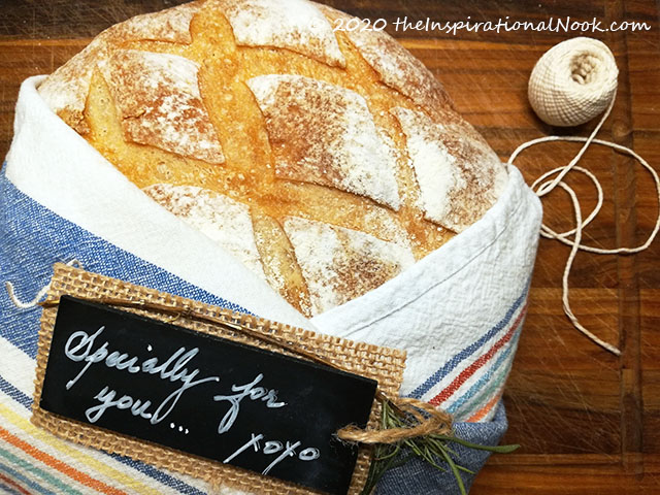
Input: Work out how far the spot at (359, 118) is from the ball of twine located at (573, 81).
Output: 5 inches.
Input: What distance is the ball of twine located at (573, 81) from the camera at?
Output: 22 inches.
Input: depth from camera for the spot at (301, 260)
Output: 18 inches.
Input: How far does the camera sit from the spot at (359, 118)?
Output: 19 inches.
Input: The spot at (292, 106) to the spot at (305, 311), how far?
Output: 4 inches.
Input: From this vantage point, how far off is the spot at (292, 106)?
Output: 19 inches.
Input: Find the distance between the spot at (305, 311) and the camera.
Output: 18 inches.
